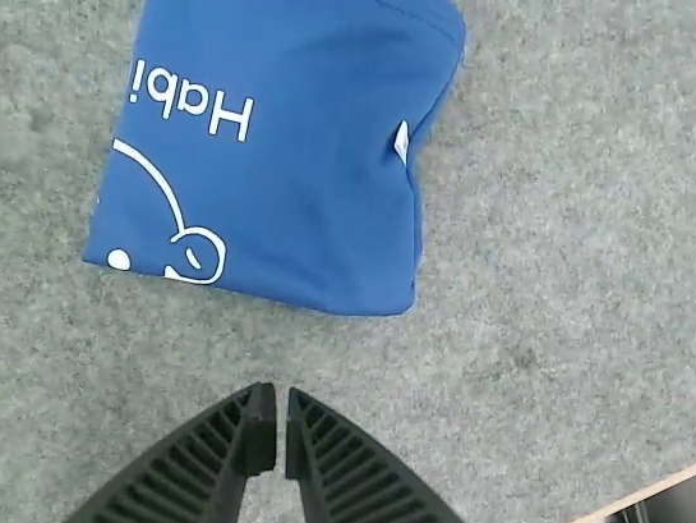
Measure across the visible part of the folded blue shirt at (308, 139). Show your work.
Real size ≈ 13.6 cm
Endpoints: (124, 102), (416, 162)
Apparent size = sqrt((416 - 124)^2 + (162 - 102)^2) = 298 px
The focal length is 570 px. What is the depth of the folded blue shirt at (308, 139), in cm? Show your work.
Distance = focal length * real size / apparent size = 570 * 13.6 / 298 = 26.0 cm
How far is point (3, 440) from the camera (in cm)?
26.3
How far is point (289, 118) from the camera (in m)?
0.27
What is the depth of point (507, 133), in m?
0.31
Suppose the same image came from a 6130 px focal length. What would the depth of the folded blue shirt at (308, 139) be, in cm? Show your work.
Distance = focal length * real size / apparent size = 6130 * 13.6 / 298 = 279.8 cm
